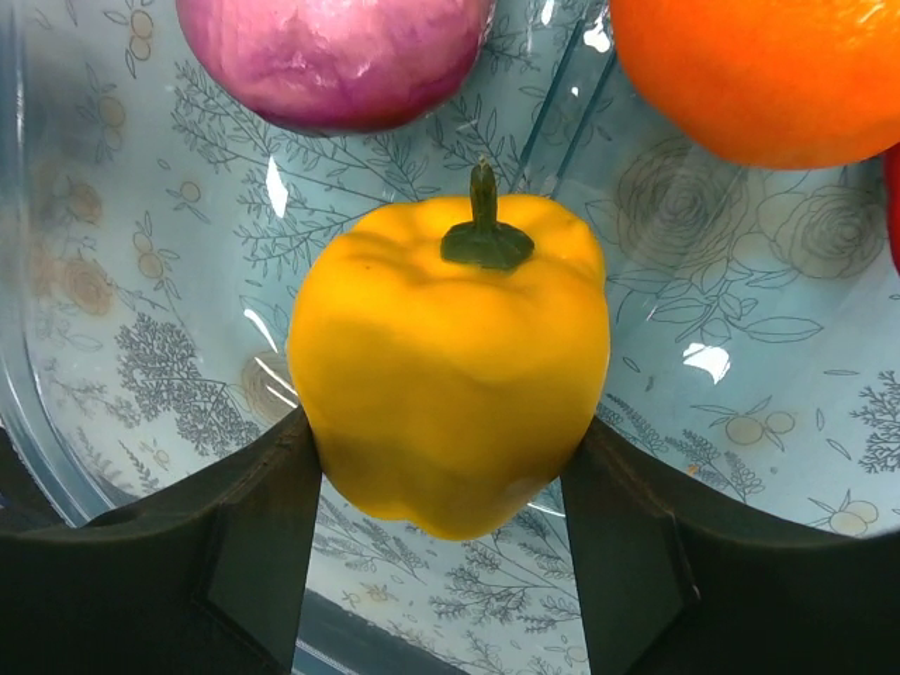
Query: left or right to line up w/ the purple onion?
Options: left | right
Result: left
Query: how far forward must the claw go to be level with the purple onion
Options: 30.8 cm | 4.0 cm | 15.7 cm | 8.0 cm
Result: 4.0 cm
